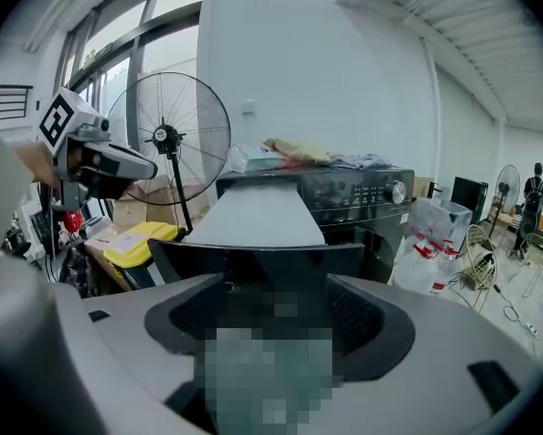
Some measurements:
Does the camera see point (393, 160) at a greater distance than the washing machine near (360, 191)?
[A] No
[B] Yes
[B] Yes
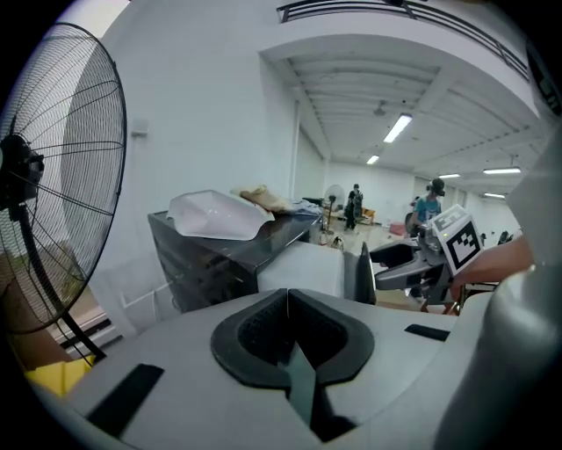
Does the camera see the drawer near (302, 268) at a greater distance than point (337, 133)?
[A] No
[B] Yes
[A] No
